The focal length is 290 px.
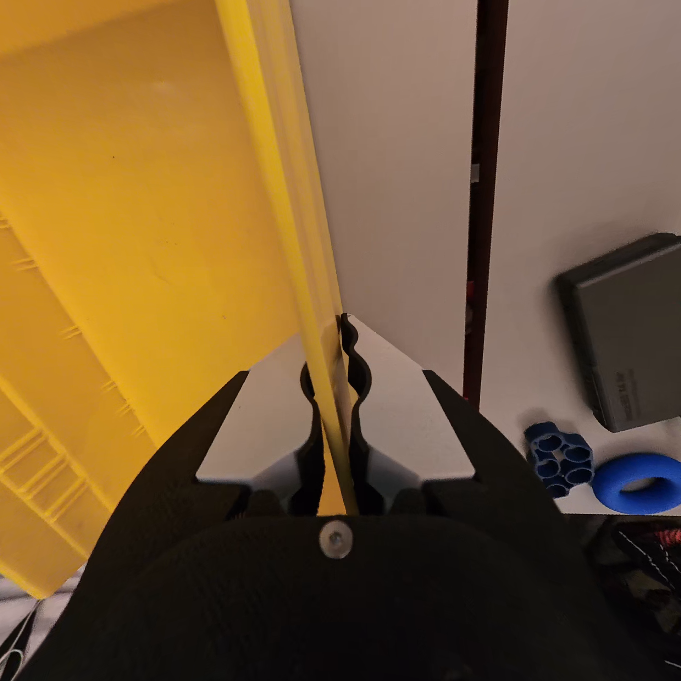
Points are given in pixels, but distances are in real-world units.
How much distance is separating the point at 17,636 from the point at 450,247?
713mm

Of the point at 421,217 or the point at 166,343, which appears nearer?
the point at 421,217

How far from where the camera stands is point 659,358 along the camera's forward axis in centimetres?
17.6

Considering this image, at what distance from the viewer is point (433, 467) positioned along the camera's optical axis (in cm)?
6.6

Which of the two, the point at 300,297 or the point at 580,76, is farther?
the point at 580,76

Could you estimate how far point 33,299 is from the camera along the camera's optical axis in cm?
18.1

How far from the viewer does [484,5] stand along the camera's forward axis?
0.13m

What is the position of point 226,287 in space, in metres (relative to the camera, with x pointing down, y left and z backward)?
(-0.033, 0.071, -0.177)

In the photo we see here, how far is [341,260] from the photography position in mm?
160

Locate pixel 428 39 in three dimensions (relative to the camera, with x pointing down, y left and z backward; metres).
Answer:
(-0.120, -0.035, -0.114)

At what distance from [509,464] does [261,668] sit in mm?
59

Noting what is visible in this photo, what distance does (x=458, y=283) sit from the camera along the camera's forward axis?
15.9 centimetres

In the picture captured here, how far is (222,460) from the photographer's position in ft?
0.22

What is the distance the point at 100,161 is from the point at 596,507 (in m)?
0.47

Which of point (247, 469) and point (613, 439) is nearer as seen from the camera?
point (247, 469)

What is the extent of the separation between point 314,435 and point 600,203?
19.9 cm

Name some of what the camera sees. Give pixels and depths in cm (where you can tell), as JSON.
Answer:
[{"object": "white tabletop", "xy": [406, 183], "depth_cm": 13.9}, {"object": "dark grey flat case", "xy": [634, 331], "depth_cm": 17.1}, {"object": "blue ring", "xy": [638, 483]}, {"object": "drawer", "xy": [128, 221], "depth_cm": 16.6}]

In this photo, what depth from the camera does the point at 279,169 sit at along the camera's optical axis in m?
0.07
